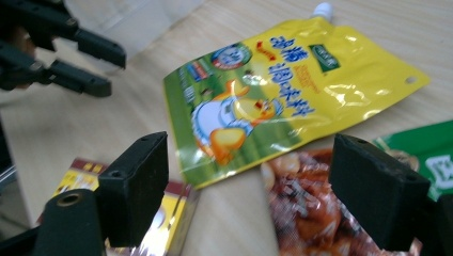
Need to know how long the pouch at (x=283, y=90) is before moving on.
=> 0.200 meters
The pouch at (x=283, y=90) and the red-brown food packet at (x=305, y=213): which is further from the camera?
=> the pouch
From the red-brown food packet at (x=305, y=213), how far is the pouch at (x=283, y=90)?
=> 0.104 meters
